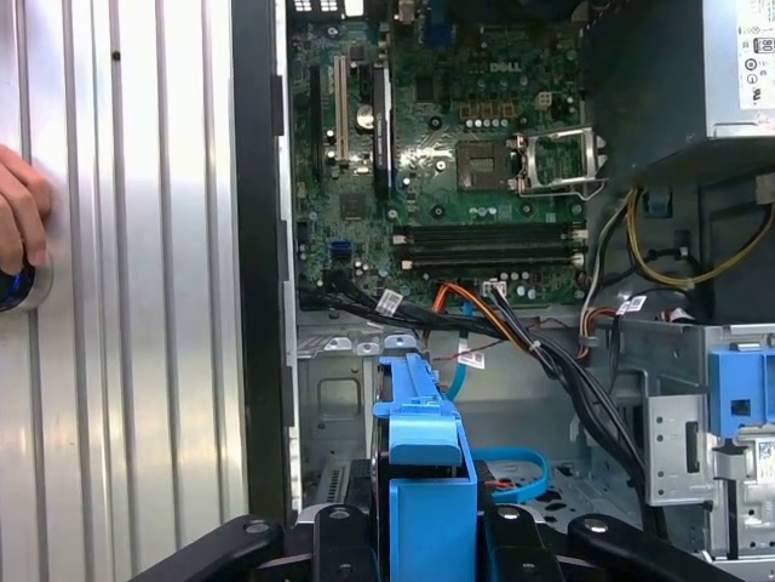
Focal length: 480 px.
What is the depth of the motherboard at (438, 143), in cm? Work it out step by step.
Physical size ≈ 20.9 cm
Edges: (438, 28), (438, 281)
Size in pixels = 281 - 28 = 253 px
Distance from the camera = focal length · physical size / size in pixels = 480 · 20.9 / 253 = 39.7 cm
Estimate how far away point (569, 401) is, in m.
0.43
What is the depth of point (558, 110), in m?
0.41
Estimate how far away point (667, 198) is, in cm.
41.8
